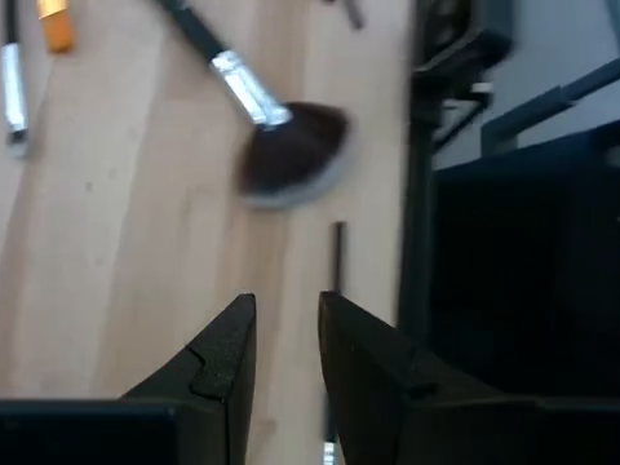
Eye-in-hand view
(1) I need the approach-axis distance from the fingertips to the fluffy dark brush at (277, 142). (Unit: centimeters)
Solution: 11.8
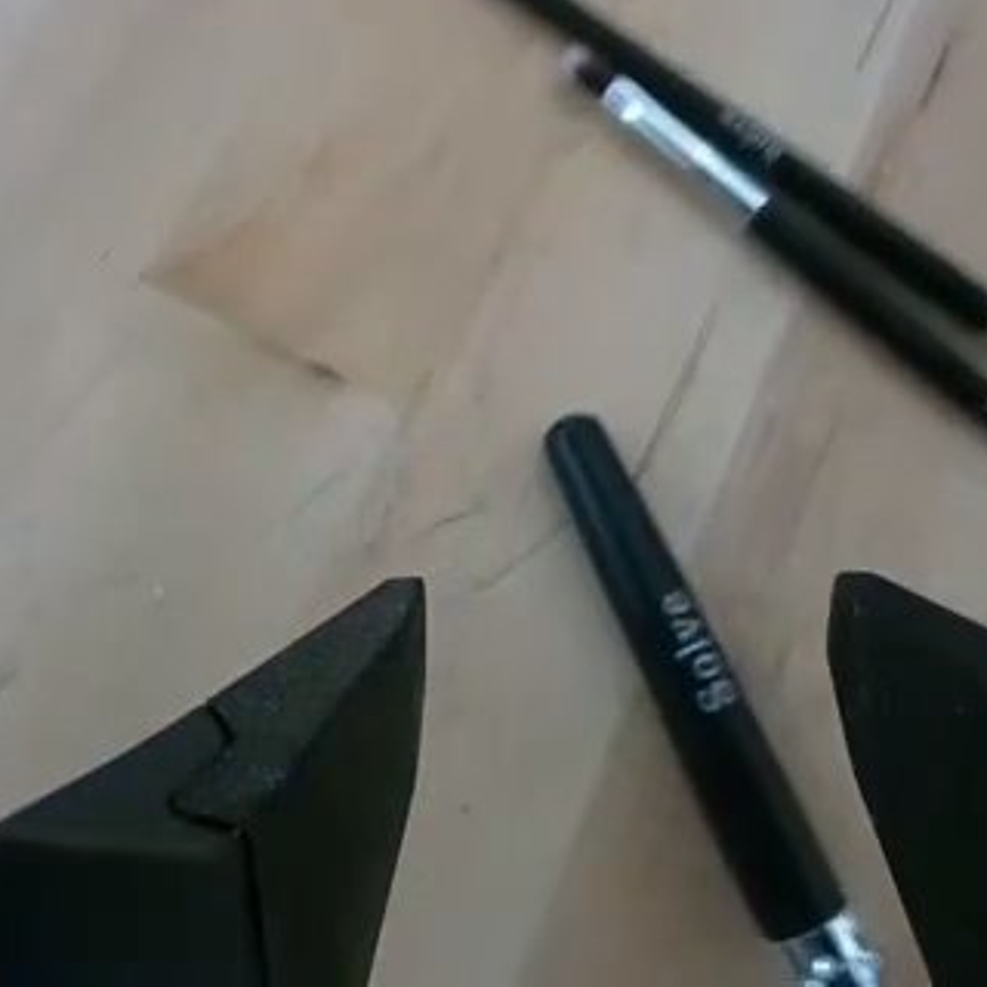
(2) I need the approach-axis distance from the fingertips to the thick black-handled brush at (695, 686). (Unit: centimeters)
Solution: 1.6
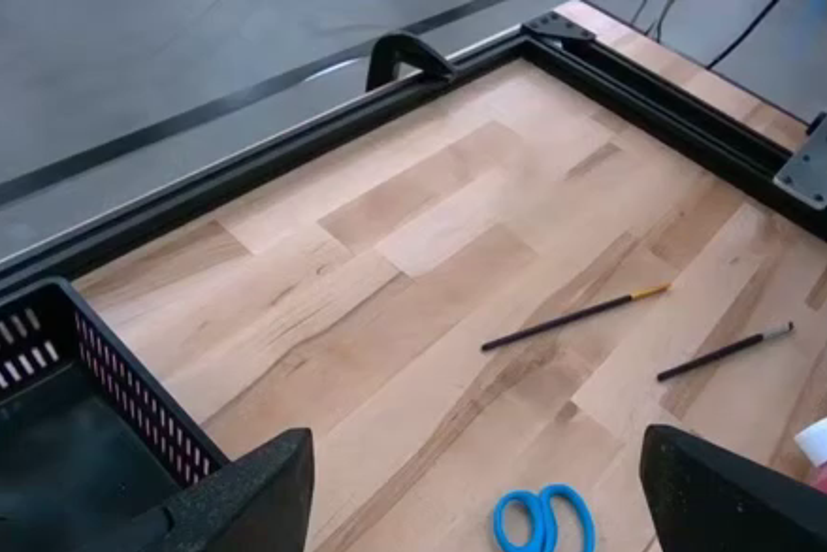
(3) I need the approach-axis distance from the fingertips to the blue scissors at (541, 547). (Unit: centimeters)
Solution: 17.1
